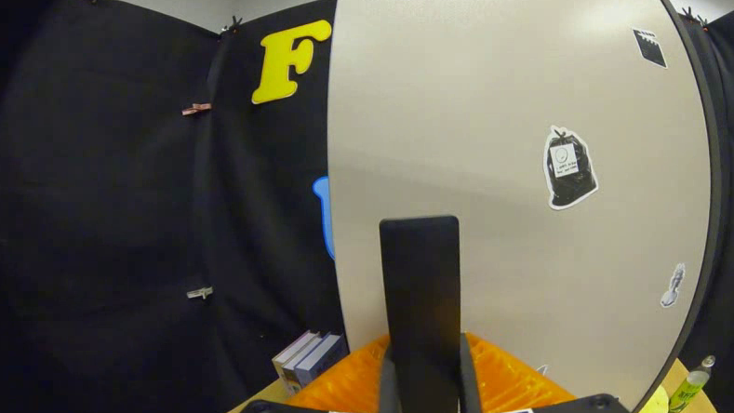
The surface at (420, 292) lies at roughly 11.2 centimetres from the camera.
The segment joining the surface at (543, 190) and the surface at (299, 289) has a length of 86.8 centimetres.
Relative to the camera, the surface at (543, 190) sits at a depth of 13.3 centimetres.
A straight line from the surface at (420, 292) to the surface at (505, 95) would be 11.4 centimetres long.
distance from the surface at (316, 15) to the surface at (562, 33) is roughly 88.4 centimetres
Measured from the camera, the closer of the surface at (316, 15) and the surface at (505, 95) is the surface at (505, 95).
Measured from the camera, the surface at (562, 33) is 12.1 centimetres away.
